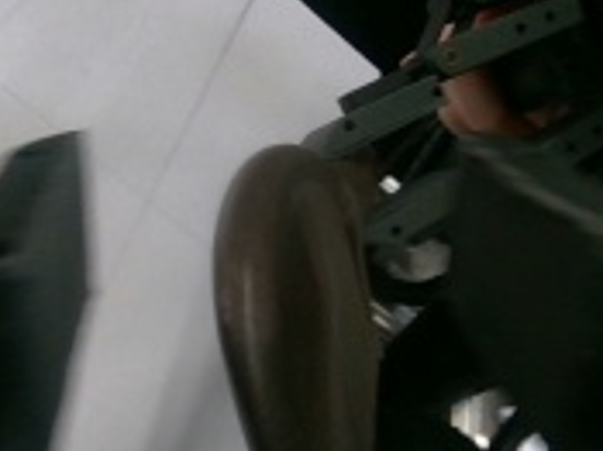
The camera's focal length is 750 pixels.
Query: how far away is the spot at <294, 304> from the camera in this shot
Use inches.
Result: 3.5
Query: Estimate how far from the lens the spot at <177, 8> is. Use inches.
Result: 16.0
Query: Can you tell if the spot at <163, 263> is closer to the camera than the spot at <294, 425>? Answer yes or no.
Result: No.
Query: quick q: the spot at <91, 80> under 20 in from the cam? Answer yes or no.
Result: Yes.
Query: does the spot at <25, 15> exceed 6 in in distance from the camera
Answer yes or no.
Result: Yes.
